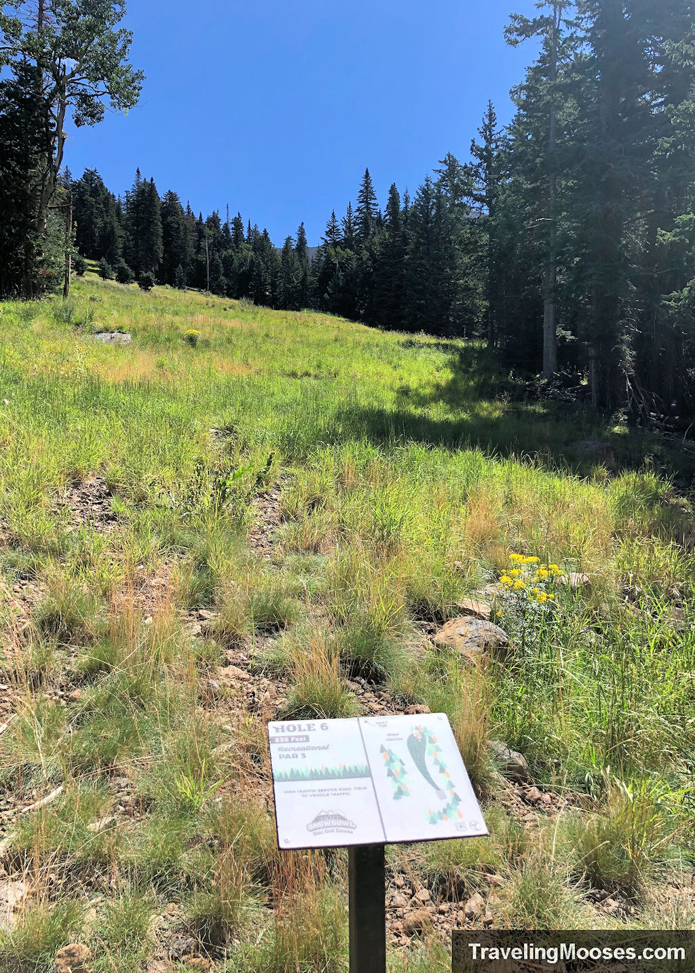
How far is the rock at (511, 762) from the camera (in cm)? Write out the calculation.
Endpoints: (489, 750), (531, 776)
True size ≈ 25.2 cm
Apparent size = √((531 − 489)² + (776 − 750)²) = 49 px
Focal length ≈ 530 px
Distance = focal length × true size ÷ apparent size = 530 × 25.2 ÷ 49 = 272.6 cm
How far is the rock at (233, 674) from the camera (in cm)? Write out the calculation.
Endpoints: (216, 669), (249, 674)
True size ≈ 19.9 cm
Apparent size = √((249 − 216)² + (674 − 669)²) = 33 px
Distance = focal length × true size ÷ apparent size = 530 × 19.9 ÷ 33 = 319.6 cm
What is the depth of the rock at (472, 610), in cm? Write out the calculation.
Endpoints: (457, 605), (490, 611)
True size ≈ 25.9 cm
Apparent size = √((490 − 457)² + (611 − 605)²) = 34 px
Distance = focal length × true size ÷ apparent size = 530 × 25.9 ÷ 34 = 403.7 cm
